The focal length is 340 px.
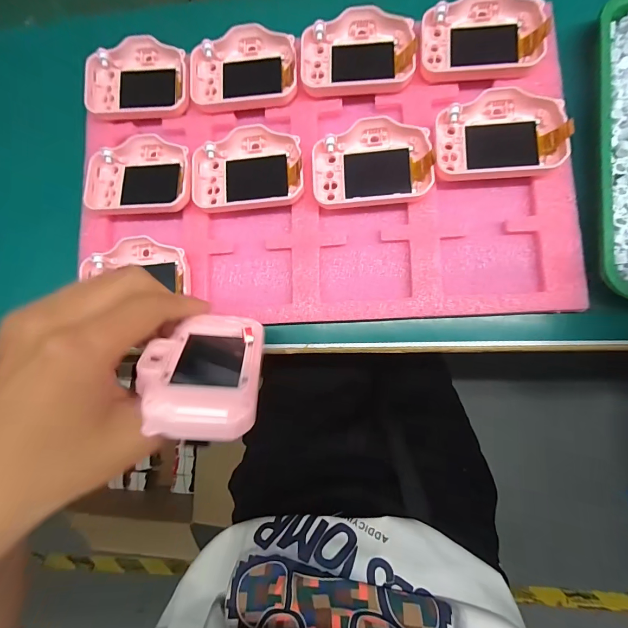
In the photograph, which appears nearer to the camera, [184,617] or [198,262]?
[198,262]

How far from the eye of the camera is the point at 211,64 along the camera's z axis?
0.276 m

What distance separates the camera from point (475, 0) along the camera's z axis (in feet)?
0.816

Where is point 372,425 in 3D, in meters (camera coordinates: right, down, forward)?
(0.070, 0.134, 0.409)

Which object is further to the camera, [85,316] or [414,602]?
[414,602]

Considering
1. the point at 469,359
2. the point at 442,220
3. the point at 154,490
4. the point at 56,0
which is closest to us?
the point at 442,220

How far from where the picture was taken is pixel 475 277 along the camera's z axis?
24.3 centimetres

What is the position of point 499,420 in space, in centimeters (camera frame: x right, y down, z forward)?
(65.2, 37.4, 119.8)

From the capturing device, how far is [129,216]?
0.926ft

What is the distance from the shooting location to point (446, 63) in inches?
10.02

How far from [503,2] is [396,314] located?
0.783ft

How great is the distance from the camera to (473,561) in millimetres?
343

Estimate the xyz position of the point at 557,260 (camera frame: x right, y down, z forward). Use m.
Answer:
(0.164, -0.036, 0.230)

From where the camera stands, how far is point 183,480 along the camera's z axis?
0.934 metres

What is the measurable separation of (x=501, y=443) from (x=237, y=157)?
1307 millimetres

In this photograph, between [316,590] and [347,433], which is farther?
[347,433]

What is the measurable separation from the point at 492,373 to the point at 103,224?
1.254 metres

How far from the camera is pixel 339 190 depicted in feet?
0.829

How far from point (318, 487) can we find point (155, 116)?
1.241 ft

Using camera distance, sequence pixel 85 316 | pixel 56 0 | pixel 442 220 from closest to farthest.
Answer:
pixel 85 316, pixel 442 220, pixel 56 0

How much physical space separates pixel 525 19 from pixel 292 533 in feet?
1.512

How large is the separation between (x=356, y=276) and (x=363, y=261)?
12 mm

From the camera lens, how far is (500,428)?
3.937 feet
